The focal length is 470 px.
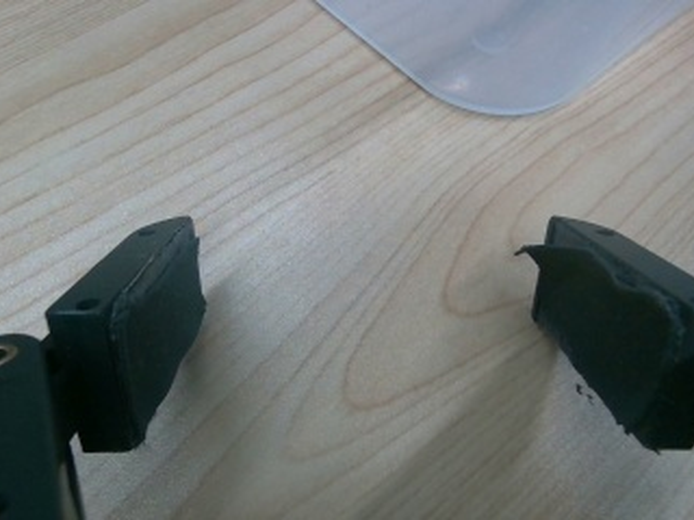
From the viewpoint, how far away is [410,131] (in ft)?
0.41

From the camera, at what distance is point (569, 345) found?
3.38 inches

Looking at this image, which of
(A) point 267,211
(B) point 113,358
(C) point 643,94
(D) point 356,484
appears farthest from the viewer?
(C) point 643,94

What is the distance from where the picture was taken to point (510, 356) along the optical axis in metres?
0.10

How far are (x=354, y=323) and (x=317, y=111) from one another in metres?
0.06

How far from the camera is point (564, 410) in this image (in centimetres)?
9.6

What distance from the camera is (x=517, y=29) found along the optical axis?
0.14 meters

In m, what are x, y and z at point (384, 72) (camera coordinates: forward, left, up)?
(0.133, -0.011, 0.053)

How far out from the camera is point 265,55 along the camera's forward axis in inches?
5.28

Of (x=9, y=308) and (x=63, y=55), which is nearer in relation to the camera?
(x=9, y=308)

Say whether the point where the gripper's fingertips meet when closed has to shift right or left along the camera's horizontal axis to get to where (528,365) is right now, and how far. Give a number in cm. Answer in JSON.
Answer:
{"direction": "right", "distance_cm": 3.1}

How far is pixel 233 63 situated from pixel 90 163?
4.8 cm

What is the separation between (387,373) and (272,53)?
9.6 cm

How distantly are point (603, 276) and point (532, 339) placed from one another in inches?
1.19

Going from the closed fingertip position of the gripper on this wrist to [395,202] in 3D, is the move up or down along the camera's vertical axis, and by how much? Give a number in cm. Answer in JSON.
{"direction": "up", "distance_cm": 2.0}

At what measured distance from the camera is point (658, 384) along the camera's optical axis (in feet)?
0.22

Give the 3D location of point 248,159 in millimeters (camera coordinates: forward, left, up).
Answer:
(119, 25, 26)

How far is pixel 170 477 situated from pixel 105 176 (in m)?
0.07

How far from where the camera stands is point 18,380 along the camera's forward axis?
57 millimetres

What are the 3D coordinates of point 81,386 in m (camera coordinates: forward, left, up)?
(0.064, 0.037, -0.018)

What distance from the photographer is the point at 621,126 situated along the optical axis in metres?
0.13

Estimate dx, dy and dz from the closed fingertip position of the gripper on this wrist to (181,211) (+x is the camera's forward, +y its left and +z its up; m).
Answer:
(0.000, 0.048, 0.018)

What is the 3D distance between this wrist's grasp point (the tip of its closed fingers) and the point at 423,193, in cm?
2.6

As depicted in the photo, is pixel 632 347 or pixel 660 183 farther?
pixel 660 183

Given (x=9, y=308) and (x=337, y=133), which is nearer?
(x=9, y=308)

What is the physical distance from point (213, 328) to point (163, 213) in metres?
0.03

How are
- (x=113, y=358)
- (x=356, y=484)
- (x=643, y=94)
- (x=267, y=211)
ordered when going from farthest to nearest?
(x=643, y=94) > (x=267, y=211) > (x=356, y=484) > (x=113, y=358)
